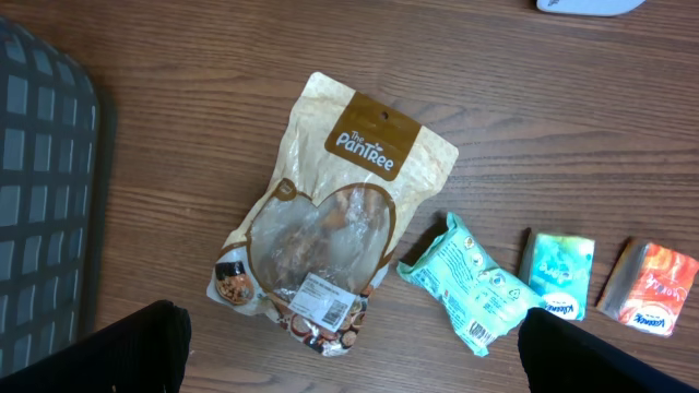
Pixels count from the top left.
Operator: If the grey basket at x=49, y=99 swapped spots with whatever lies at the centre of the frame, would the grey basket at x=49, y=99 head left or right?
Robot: right
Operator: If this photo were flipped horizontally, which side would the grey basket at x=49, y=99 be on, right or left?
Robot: right
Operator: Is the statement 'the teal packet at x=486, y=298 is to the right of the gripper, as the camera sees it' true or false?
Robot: true
